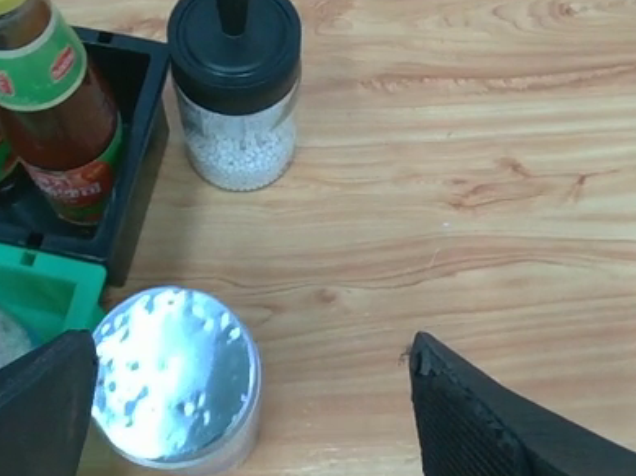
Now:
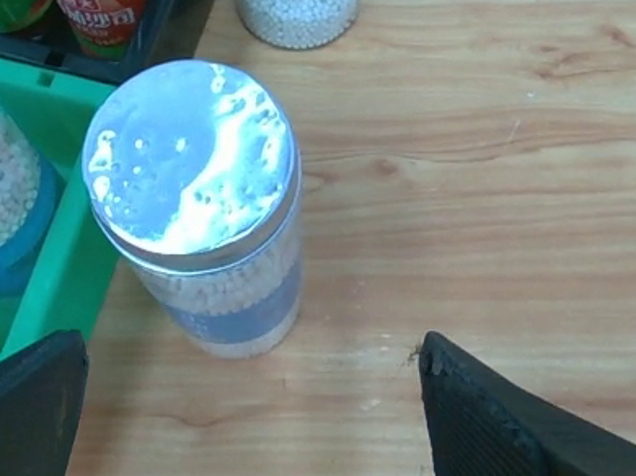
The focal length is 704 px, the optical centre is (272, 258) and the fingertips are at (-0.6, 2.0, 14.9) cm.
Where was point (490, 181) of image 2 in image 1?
[415, 304]
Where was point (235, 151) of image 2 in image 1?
[208, 367]
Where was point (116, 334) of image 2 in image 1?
[93, 464]
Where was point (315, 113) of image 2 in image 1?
[262, 249]
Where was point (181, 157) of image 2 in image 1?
[167, 378]
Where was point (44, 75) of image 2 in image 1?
[27, 255]
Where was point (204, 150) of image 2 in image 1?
[183, 370]
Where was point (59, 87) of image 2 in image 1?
[41, 266]
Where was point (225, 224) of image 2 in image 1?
[203, 429]
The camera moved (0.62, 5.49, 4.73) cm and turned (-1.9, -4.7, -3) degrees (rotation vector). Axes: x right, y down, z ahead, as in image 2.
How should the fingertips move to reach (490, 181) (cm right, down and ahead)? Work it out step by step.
Match in image 1: (415, 304)
Lens distortion: small
Corrected for the turn = (415, 304) rotated by (1.9, 4.7, 3) degrees = (474, 290)
Shift in y = 290 − 181 = 109 px
Pixels from centre = 290 − 258 = 32 px
Depth = (focal length × move down − pixels from centre × move ahead) ÷ shift = (704 × 5.49 − 32 × 4.73) ÷ 109 = (3864.96 − 151.36) ÷ 109 = 3713.6 ÷ 109 = 34.1 cm
Right of the camera = (x − centre x) × depth ÷ focal length = (490 − 272) × 34.1 ÷ 704 = 10.6 cm
Down from the camera = (y − centre y) × depth ÷ focal length = (181 − 258) × 34.1 ÷ 704 = -3.7 cm
Offset = (right, down, depth) − fingertips = (10.6, -3.7, 34.1) − (-0.6, 2.0, 14.9) = (11.2, -5.7, 19.2) cm
Would the fingertips close on that exact spot? no
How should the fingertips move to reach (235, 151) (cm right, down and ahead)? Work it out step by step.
Match in image 1: (208, 367)
Lens distortion: small
Corrected for the turn = (208, 367) rotated by (1.9, 4.7, 3) degrees = (261, 341)
Shift in y = 341 − 151 = 190 px
Pixels from centre = 341 − 258 = 83 px
Depth = (focal length × move down − pixels from centre × move ahead) ÷ shift = (704 × 5.49 − 83 × 4.73) ÷ 190 = (3864.96 − 392.59) ÷ 190 = 3472.37 ÷ 190 = 18.3 cm
Right of the camera = (x − centre x) × depth ÷ focal length = (235 − 272) × 18.3 ÷ 704 = -1.0 cm
Down from the camera = (y − centre y) × depth ÷ focal length = (151 − 258) × 18.3 ÷ 704 = -2.8 cm
Offset = (right, down, depth) − fingertips = (-1.0, -2.8, 18.3) − (-0.6, 2.0, 14.9) = (-0.4, -4.8, 3.4) cm
Would the fingertips close on that exact spot? no
